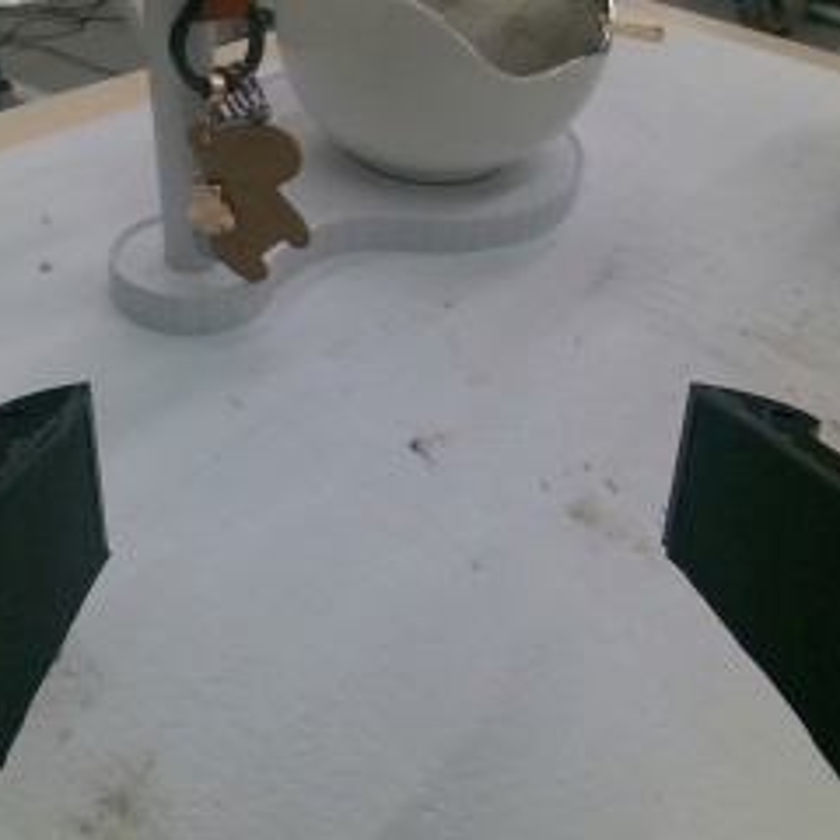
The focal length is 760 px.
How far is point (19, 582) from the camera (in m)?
0.079
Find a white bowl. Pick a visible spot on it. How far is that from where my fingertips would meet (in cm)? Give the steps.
Where the fingertips would meet: pixel (383, 470), depth ≈ 11.4 cm
White bowl: pixel (418, 99), depth ≈ 27.5 cm
Forward = object depth - fingertip depth = 27.5 - 11.4 = 16.1 cm
Right of the fingertips ≈ 2.6 cm
Down from the fingertips ≈ -12.4 cm
Distance = sqrt(forward^2 + right^2 + down^2) = sqrt(16.1^2 + 2.6^2 + (-12.4)^2) = 20.5 cm
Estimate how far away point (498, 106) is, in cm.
27.5
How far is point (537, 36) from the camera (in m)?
0.322
